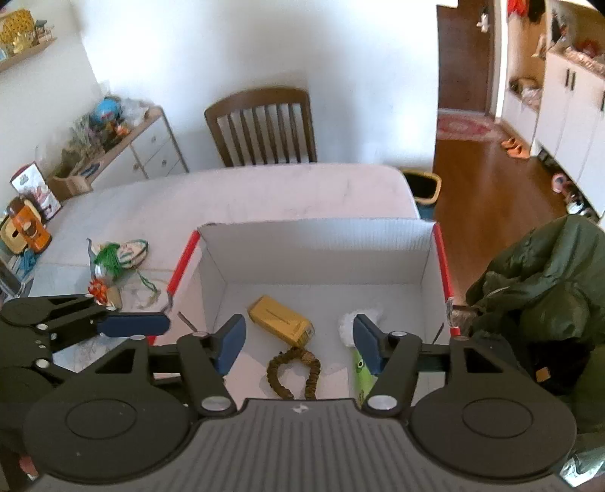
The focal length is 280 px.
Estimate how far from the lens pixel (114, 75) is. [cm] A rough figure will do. Somewhere near 100 cm.
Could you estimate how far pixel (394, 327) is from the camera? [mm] Roughly 314 mm from the viewpoint.
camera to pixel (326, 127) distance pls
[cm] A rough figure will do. The camera is 119 cm from pixel (326, 127).
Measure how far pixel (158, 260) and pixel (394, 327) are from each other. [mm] Estimated: 405 mm.
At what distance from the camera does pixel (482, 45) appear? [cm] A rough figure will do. It's roughly 169 cm from the lens.
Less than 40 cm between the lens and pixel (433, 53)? Nope.
